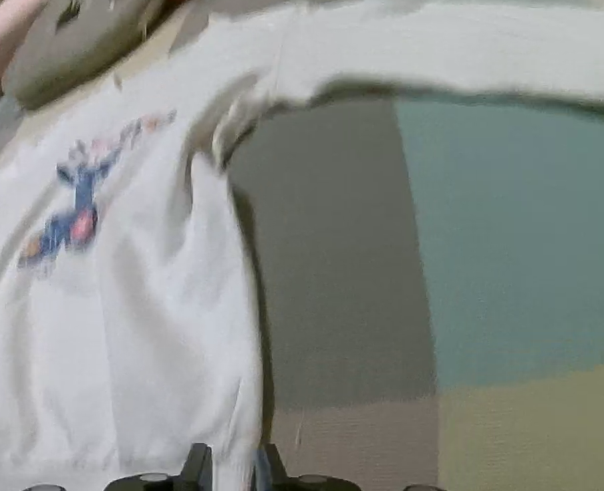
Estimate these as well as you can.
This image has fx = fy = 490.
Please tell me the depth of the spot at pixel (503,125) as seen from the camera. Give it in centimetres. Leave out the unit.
25.5
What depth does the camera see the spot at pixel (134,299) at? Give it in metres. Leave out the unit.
0.290
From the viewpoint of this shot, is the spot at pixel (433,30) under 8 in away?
No
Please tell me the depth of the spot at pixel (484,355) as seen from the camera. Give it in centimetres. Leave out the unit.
18.5
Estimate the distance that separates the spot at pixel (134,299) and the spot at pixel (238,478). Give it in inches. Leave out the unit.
5.6
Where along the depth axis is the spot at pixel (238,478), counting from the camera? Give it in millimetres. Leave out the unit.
187
